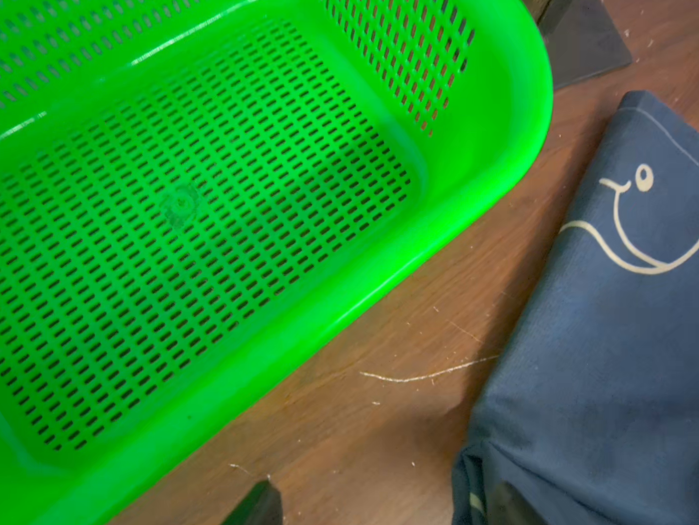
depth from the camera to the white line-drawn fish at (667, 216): 9.2 inches
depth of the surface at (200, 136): 9.9 inches
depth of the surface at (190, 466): 8.0 inches
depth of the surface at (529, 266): 9.3 inches
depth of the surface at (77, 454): 7.9 inches
